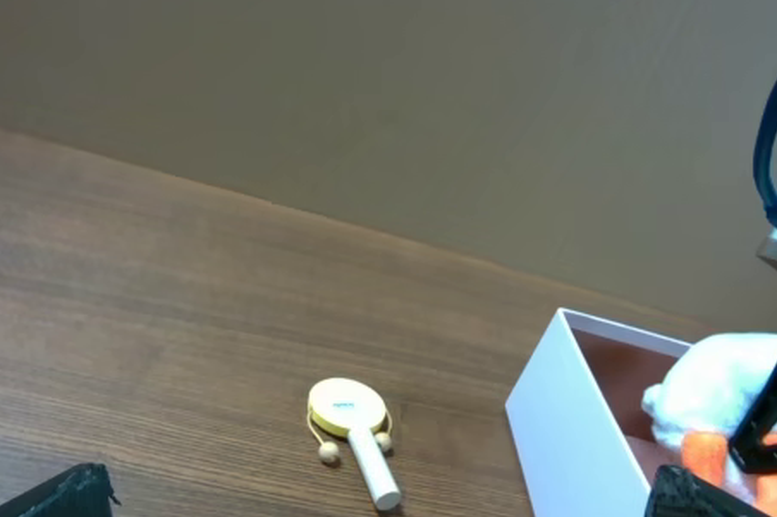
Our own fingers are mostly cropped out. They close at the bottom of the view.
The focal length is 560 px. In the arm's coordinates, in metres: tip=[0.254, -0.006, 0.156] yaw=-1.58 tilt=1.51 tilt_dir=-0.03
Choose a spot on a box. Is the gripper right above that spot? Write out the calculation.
Box: at (593, 457)
Going straight down, the gripper lands: below the image
Error right in the image ≈ 0.142 m
Error up in the image ≈ 0.137 m
Image right, in the arm's axes = (cos(yaw), sin(yaw)) = (cos(-1.58), sin(-1.58)) = (-0.009, -1.000)
Image up, in the arm's axes = (-sin(yaw), cos(yaw)) = (1.000, -0.009)
Move = error right * image right + error up * image up = 0.142 * (-0.009, -1.000) + 0.137 * (1.000, -0.009) = (0.136, -0.143) m
Goal = tip + move = (0.254, -0.006) + (0.136, -0.143) = (0.390, -0.149) m
Distance to move = sqrt(0.136^2 + (-0.143)^2) = 0.197 m
Lined up (within 0.02 m)? 0.197 >= 0.02, so no
